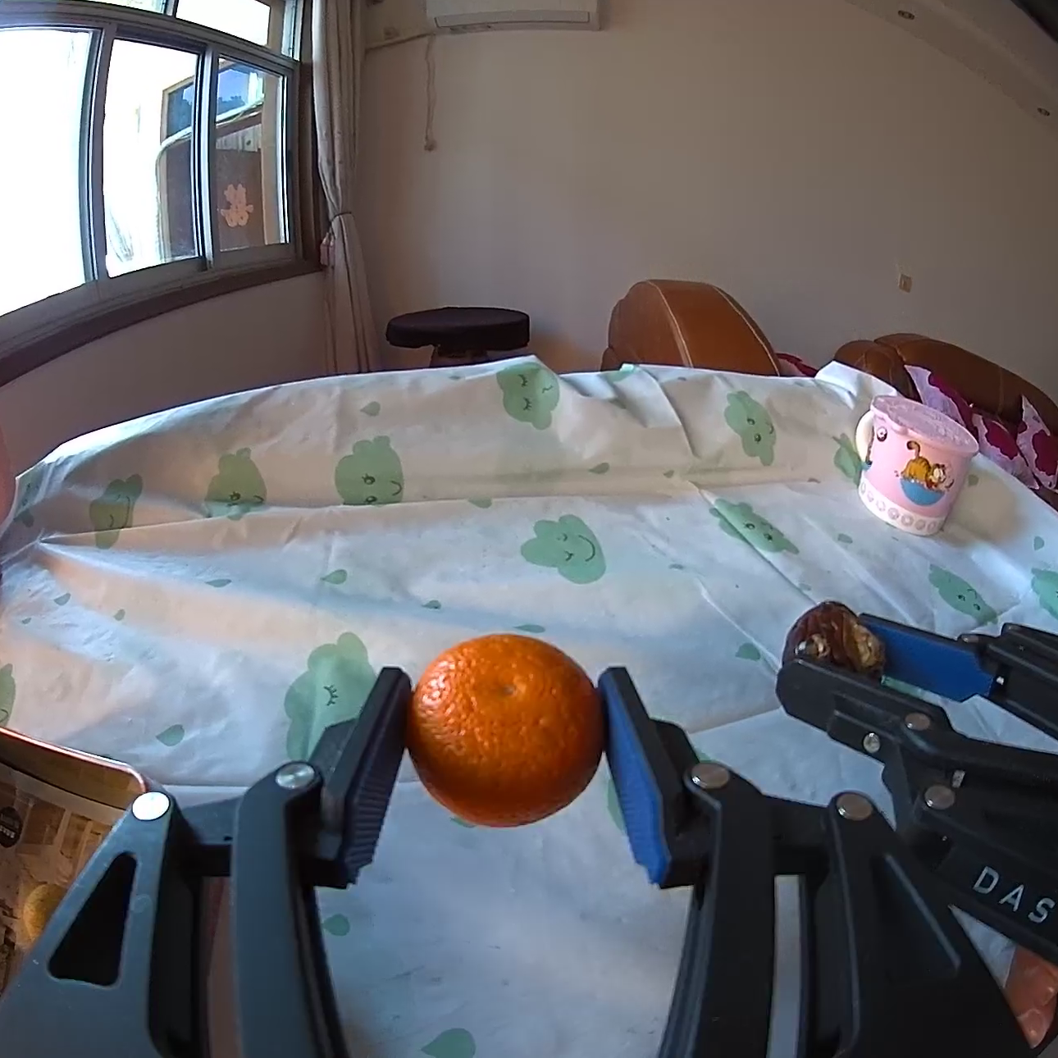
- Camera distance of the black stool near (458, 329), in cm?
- 180.1 centimeters
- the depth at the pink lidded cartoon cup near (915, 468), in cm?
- 27.1 centimeters
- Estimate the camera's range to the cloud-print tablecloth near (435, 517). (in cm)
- 29.4 centimeters
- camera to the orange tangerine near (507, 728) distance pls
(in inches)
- 3.8 inches
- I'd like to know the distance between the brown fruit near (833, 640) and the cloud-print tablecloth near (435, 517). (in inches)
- 8.8 inches
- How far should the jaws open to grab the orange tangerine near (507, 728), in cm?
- 4.3 centimeters
